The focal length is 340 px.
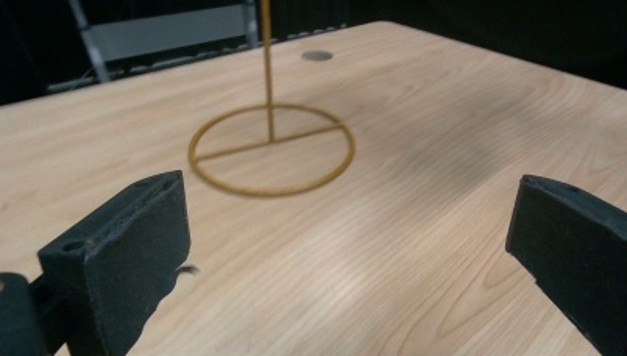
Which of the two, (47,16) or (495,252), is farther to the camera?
(47,16)

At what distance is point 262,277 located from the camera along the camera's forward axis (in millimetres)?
217

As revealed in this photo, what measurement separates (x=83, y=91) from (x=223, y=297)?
1.234ft

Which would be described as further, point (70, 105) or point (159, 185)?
point (70, 105)

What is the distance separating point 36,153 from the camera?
32.3 centimetres

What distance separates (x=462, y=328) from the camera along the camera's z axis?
19.1 centimetres

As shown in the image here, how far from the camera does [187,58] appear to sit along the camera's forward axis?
2106 millimetres

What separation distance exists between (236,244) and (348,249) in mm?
78

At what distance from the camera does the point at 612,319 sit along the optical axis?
0.207 feet

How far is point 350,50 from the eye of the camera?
1.839 feet

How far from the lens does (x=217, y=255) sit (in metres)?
0.230

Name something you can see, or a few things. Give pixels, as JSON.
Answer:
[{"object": "round base ring", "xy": [270, 147]}]

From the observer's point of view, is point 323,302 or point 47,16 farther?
point 47,16

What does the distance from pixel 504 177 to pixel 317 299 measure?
0.674 ft

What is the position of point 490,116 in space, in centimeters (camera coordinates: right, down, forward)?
(20.3, -7.1, 38.5)

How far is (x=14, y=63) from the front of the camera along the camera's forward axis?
1.311 meters

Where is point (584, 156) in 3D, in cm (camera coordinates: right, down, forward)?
(26.3, -2.1, 32.3)

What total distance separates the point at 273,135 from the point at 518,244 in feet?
0.875
